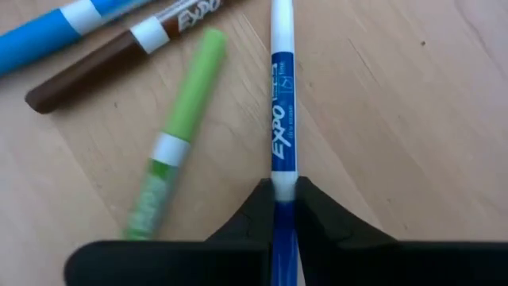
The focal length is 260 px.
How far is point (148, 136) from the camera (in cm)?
10.0
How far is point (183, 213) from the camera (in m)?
0.099
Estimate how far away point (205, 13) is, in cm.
10.3
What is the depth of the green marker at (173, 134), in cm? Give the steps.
Actual size ≈ 1.1 cm
Edge pixels: (162, 130), (190, 141)
Apparent size = √((190 − 162)² + (141 − 130)²) = 30 px
Distance from the camera = focal length × actual size ÷ apparent size = 260 × 1.1 ÷ 30 = 9.5 cm
